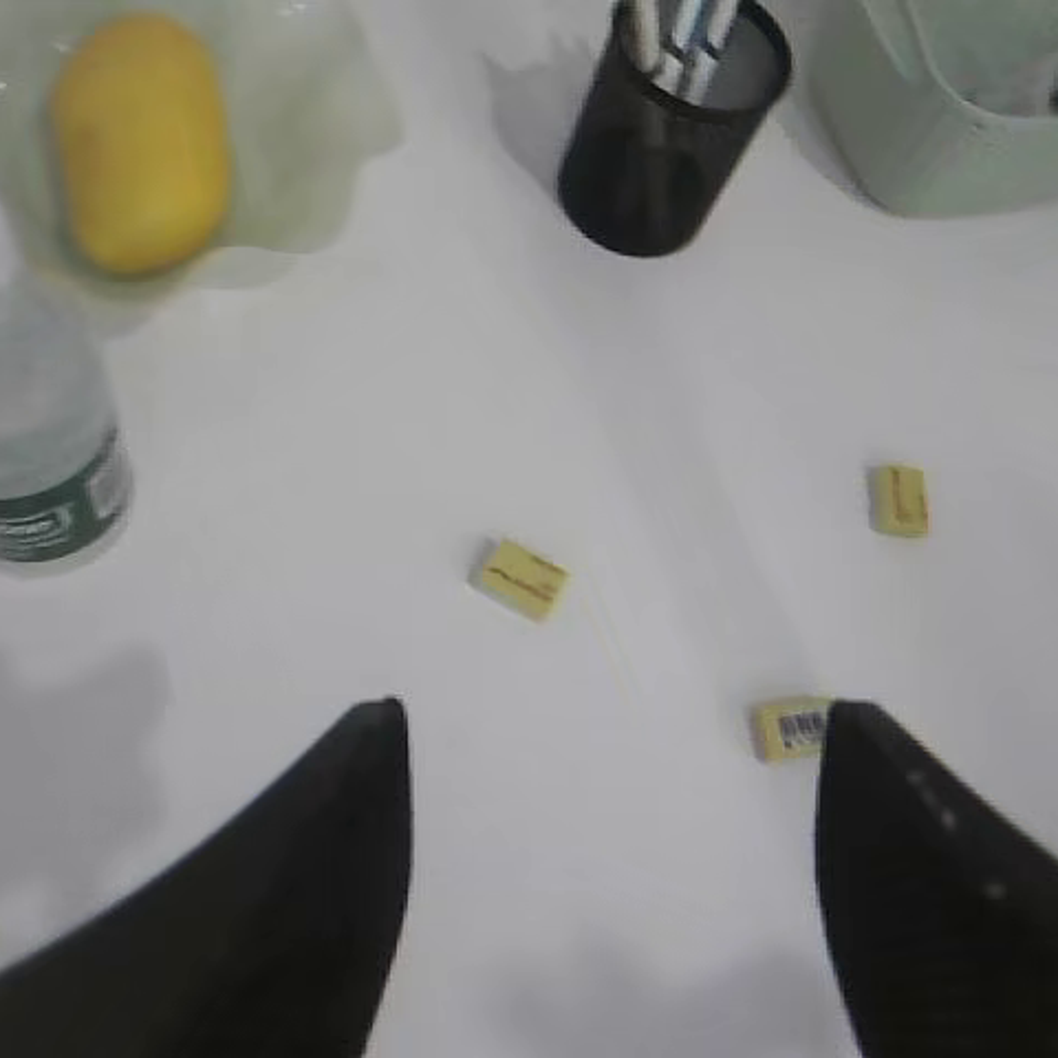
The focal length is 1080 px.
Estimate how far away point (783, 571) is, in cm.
47.7
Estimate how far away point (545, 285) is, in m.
0.507
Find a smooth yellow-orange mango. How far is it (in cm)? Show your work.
Pixel: (135, 100)
Edge pixels: (60, 160), (226, 127)
Size in the image = √((226 − 60)² + (160 − 127)²) = 169 px
Physical size ≈ 6.5 cm
Distance = focal length × physical size ÷ size in the image = 1080 × 6.5 ÷ 169 = 41.5 cm
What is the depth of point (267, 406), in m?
0.445
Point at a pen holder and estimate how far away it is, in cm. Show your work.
Pixel: (649, 159)
Edge pixels: (589, 93), (745, 147)
Size in the image = √((745 − 589)² + (147 − 93)²) = 165 px
Physical size ≈ 7.2 cm
Distance = focal length × physical size ÷ size in the image = 1080 × 7.2 ÷ 165 = 47.1 cm
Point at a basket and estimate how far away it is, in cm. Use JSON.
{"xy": [900, 65], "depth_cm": 52.2}
